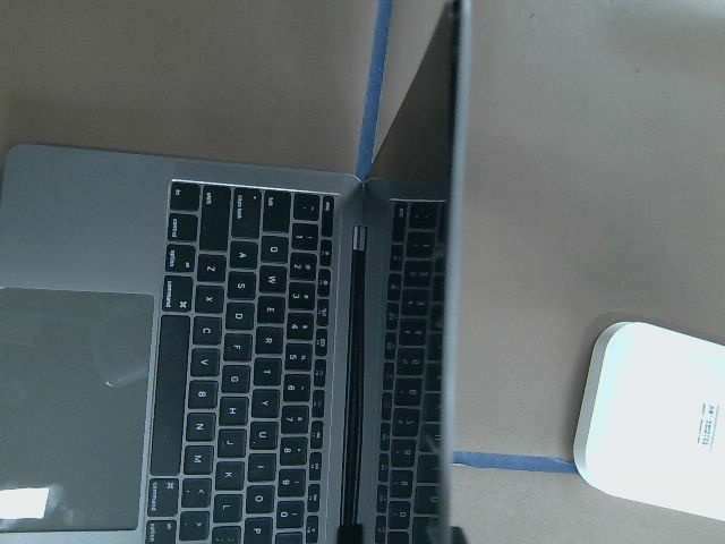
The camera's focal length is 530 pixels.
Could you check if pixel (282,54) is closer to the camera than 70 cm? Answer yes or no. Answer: yes
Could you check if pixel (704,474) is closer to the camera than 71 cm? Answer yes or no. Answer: yes
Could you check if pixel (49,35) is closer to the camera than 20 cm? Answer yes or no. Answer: no
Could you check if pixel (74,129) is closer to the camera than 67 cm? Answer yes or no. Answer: yes
